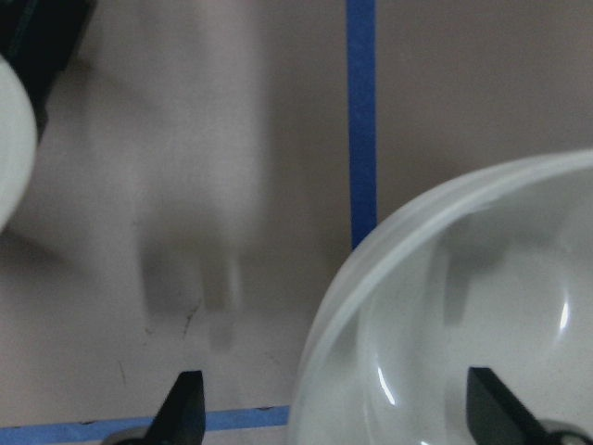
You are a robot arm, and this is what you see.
how far apart the bowl at (444, 306) and pixel (110, 385) -> 13.8 cm
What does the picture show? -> A close view of a white bowl on a greyish table marked with blue lines, with part of another white object at the left and dark gripper tips at the bottom.
Is pixel (141, 133) more remote from the camera than pixel (110, 385)? Write 1 for yes and 0 for no. -> 0
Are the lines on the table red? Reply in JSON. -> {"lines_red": false, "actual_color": "blue"}
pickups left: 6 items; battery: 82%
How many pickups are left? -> There are 6 items left to pick up.
From the camera's point of view, is the tabletop at (185, 168) more than 30 cm away? Write 1 for yes and 0 for no. -> 0
Estimate how far from the lens the bowl at (444, 306) is. -> 17.0 cm
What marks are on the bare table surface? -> small dark scratches
